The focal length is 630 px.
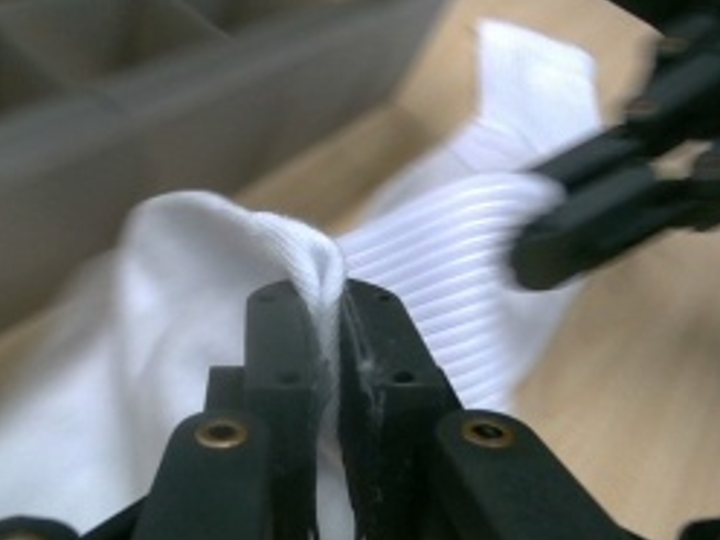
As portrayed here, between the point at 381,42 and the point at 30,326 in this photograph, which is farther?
the point at 381,42

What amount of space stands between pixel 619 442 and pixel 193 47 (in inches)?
7.85

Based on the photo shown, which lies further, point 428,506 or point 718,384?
point 718,384

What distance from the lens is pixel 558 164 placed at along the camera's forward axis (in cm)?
16.9

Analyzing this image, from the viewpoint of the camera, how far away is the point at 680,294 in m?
0.298

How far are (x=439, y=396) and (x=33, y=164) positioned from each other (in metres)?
0.085

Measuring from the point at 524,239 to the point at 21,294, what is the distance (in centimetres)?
12.6

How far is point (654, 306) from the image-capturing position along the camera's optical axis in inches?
11.26

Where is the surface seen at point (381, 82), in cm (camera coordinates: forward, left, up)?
(26.9, -0.8, 7.7)

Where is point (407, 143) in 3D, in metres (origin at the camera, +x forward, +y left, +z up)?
(0.293, -0.020, 0.057)

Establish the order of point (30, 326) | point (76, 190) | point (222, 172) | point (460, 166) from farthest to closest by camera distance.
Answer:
point (460, 166), point (222, 172), point (30, 326), point (76, 190)

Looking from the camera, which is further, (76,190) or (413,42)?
(413,42)

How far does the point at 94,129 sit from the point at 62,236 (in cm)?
4.4

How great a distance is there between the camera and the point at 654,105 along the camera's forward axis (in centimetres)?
17.5

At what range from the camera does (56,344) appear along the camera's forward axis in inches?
6.62

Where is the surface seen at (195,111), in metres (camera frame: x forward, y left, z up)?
(0.158, 0.042, 0.041)

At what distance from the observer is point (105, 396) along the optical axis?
15.3 centimetres

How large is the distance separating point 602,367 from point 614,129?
106 mm

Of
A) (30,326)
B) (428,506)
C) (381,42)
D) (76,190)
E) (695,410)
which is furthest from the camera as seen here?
(695,410)

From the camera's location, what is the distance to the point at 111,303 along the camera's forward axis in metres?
0.174

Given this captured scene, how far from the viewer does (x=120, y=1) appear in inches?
8.35

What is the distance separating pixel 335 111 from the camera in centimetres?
24.7
